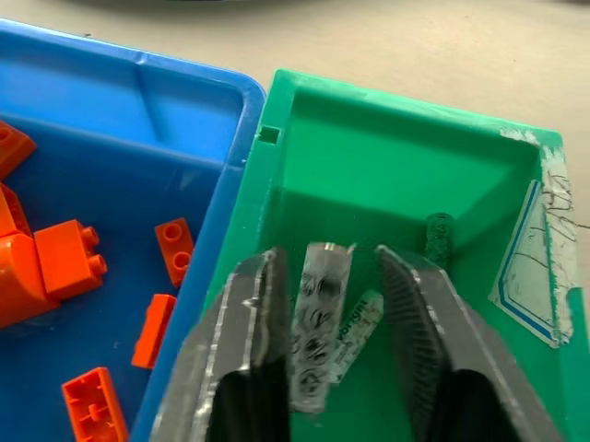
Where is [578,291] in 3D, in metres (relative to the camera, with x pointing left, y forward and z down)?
(-0.087, 0.109, 0.021)

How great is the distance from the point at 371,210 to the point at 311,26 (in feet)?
0.475

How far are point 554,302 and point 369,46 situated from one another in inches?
7.81

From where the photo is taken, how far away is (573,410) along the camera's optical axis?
0.309ft

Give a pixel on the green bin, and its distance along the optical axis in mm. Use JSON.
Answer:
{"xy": [386, 138], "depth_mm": 142}

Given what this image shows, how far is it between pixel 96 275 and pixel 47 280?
18 mm

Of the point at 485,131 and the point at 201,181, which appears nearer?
the point at 485,131

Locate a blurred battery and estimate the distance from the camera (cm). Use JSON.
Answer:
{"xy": [316, 321], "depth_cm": 12.9}

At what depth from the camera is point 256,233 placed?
0.112 meters

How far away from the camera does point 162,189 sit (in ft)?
0.594

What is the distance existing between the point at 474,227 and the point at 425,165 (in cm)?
3.8

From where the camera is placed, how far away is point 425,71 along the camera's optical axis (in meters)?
0.238

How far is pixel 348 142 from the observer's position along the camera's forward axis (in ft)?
0.485

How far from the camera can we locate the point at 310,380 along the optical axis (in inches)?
4.89

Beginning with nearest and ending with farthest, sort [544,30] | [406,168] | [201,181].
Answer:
[406,168], [201,181], [544,30]

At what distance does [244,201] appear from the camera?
11.6 cm

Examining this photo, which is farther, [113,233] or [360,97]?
[113,233]

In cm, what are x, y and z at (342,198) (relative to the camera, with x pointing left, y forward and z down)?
(-2.6, 18.1, -1.1)

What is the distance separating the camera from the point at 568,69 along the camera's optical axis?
0.819 ft
